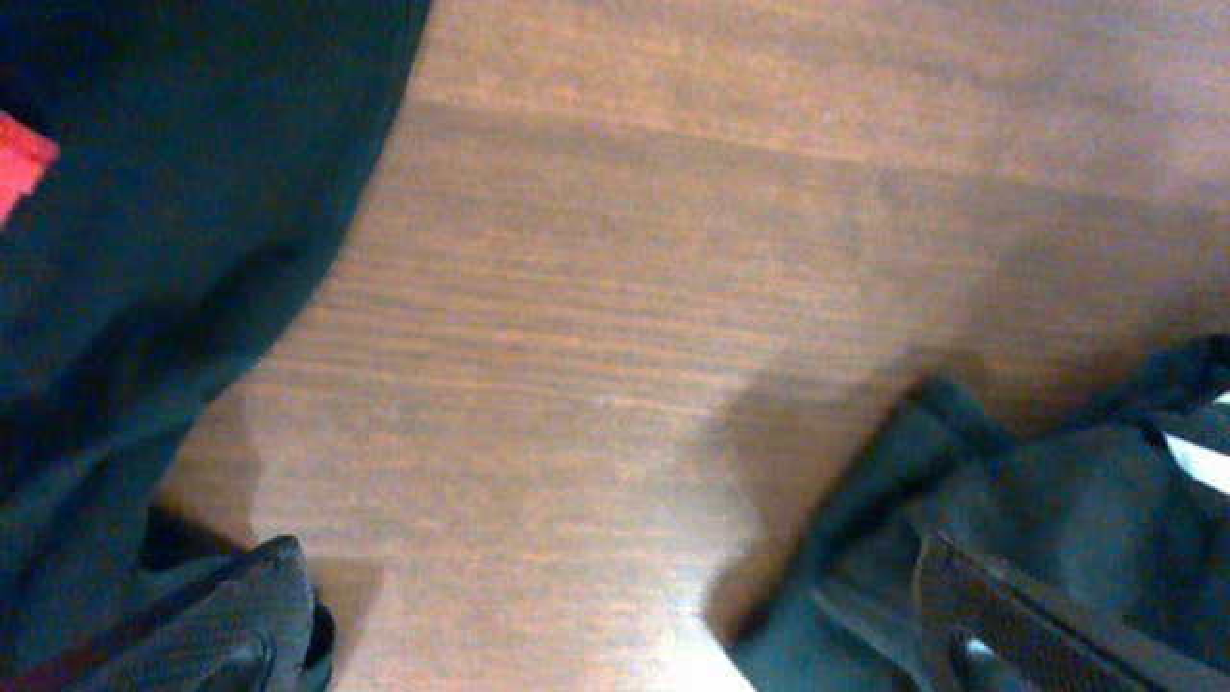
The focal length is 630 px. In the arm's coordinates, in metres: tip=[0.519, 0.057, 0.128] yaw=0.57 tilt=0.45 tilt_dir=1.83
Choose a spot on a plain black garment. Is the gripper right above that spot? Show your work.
Plain black garment: pixel (1079, 502)
Spot straight below the gripper: (557, 429)
Offset right in the image ~ 0.185 m
Offset up in the image ~ -0.023 m
Image right, in the arm's axes = (cos(yaw), sin(yaw)) = (cos(0.57), sin(0.57)) = (0.842, 0.540)
Image up, in the arm's axes = (-sin(yaw), cos(yaw)) = (-0.540, 0.842)
Move = offset right * image right + offset up * image up = 0.185 * (0.842, 0.540) + (-0.023) * (-0.540, 0.842) = (0.168, 0.081) m
Goal = tip + move = (0.519, 0.057) + (0.168, 0.081) = (0.687, 0.138) m
Length of the move = sqrt(0.168**2 + 0.081**2) = 0.187 m
Lined up (within 0.02 m)? 0.187 >= 0.02, so no
